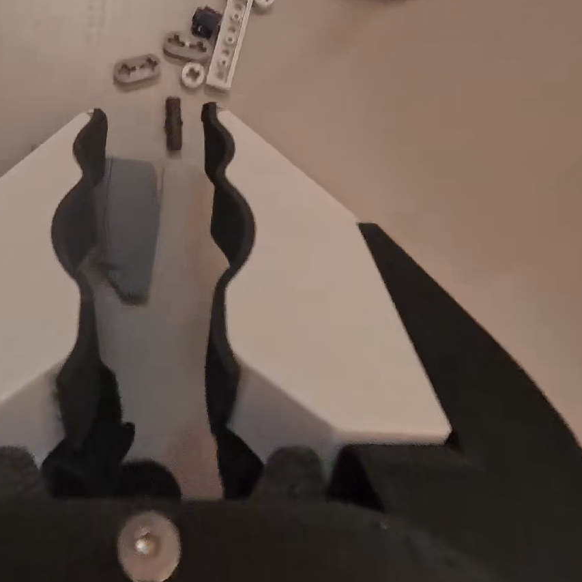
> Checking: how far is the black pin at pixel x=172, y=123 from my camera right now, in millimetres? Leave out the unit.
160
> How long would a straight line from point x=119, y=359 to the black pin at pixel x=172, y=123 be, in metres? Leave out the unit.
0.075
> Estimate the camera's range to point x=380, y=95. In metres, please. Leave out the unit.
0.186
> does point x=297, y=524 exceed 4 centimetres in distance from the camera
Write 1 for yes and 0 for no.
1
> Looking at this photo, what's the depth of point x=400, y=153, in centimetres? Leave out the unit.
19.0
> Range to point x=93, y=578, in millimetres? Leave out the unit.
51
